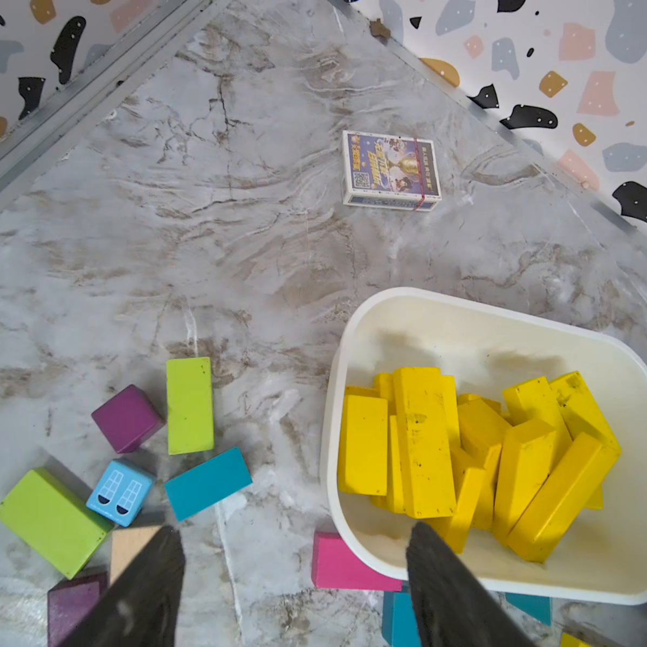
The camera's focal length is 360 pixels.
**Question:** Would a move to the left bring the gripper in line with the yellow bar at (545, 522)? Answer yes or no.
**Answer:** no

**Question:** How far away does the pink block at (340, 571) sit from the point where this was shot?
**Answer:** about 24 centimetres

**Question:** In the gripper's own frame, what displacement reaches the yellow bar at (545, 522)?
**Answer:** right by 17 centimetres / down by 13 centimetres / forward by 10 centimetres

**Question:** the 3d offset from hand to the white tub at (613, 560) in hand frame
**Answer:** right by 22 centimetres / down by 15 centimetres / forward by 9 centimetres

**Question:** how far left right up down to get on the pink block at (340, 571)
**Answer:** right by 3 centimetres / down by 15 centimetres

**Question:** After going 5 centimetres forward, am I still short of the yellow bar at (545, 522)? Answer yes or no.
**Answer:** yes

